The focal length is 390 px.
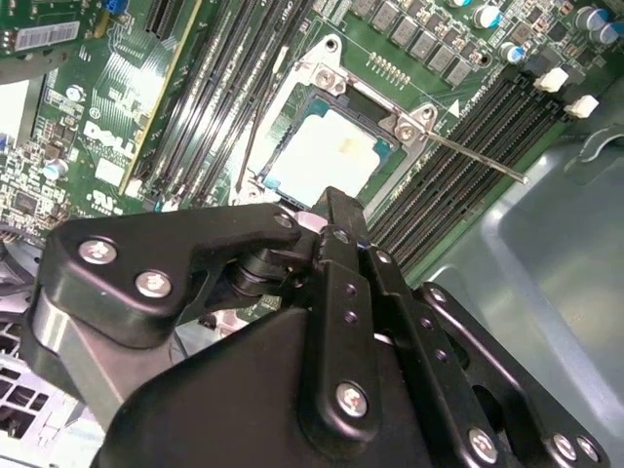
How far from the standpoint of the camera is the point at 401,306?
9.7 cm

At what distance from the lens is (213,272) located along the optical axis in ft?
0.32

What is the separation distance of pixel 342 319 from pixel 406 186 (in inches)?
5.64

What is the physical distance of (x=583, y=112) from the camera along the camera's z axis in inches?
6.59

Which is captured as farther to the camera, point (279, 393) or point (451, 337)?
point (451, 337)

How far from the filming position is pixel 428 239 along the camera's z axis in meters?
0.22

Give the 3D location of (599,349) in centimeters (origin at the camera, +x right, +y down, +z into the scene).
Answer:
(10.0, 4.1, 13.2)

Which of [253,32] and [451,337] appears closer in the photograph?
[451,337]

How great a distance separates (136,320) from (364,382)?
0.130 feet

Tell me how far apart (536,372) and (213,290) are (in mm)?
127

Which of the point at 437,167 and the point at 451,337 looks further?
the point at 437,167

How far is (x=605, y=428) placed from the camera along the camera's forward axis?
4.67 inches

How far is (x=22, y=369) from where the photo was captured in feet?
0.79

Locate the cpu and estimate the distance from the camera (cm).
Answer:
[331, 151], 19.0 cm

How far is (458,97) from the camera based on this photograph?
0.18 metres

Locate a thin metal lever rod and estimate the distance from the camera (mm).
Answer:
(478, 158), 191 mm

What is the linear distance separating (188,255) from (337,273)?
0.116 feet

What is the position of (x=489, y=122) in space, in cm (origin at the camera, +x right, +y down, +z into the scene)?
(8.8, -5.4, 18.7)

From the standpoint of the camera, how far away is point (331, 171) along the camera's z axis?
19.6 centimetres
